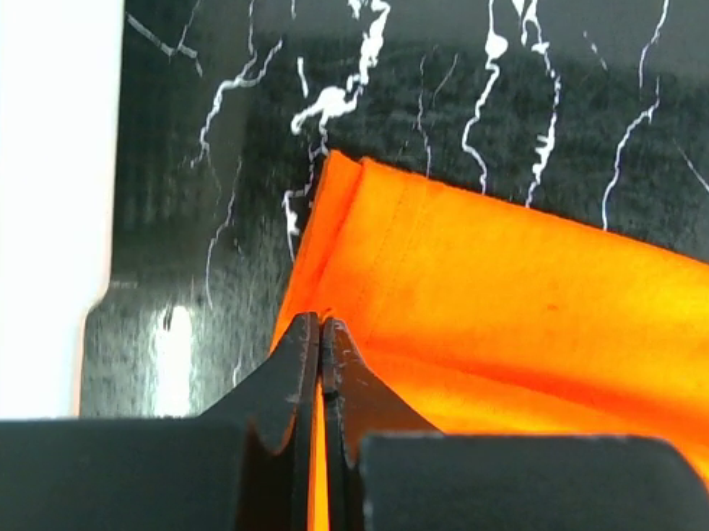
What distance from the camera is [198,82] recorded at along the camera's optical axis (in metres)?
0.177

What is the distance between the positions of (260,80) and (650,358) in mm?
159

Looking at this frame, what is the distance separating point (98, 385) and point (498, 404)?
13.7cm

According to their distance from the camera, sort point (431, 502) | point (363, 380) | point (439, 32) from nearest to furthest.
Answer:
point (431, 502)
point (363, 380)
point (439, 32)

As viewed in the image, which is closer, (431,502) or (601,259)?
(431,502)

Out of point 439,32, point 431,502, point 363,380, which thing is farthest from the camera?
point 439,32

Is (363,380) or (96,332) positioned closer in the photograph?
(363,380)

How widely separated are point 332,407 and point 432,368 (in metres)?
0.086

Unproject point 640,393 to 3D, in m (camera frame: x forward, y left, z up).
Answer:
(0.195, -0.097, -0.043)

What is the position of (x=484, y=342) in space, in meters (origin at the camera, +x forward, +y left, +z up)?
(0.171, -0.039, -0.023)

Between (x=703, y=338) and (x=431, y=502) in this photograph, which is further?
(x=703, y=338)

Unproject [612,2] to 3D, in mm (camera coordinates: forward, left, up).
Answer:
(185, -84, 86)

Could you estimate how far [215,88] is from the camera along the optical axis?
7.02 inches

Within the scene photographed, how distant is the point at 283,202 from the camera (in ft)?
0.614

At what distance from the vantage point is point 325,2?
17.6 cm

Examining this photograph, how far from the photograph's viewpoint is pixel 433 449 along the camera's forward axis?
0.034 meters

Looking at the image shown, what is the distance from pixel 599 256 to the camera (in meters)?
0.190

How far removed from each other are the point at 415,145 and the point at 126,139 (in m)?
0.094

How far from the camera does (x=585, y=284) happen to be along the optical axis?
0.189m

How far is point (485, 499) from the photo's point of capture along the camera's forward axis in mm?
32

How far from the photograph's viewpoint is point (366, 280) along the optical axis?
0.534 ft

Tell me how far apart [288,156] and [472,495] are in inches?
6.39

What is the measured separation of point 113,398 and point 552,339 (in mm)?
152
